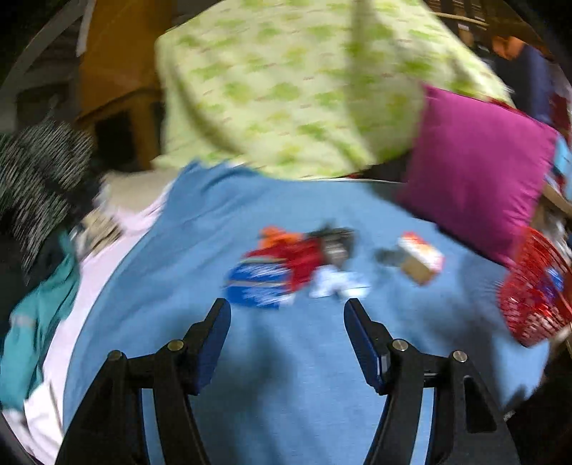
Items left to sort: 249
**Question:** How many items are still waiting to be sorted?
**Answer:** 249 items

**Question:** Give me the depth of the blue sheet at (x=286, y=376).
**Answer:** 223 mm.

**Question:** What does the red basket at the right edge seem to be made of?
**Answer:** Plastic, by the look of it

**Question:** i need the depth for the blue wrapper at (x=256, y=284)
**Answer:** 301 mm.

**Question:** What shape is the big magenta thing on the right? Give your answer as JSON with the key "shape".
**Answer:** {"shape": "square"}

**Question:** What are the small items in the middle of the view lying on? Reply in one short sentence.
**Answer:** They are lying on a blue cloth or sheet.

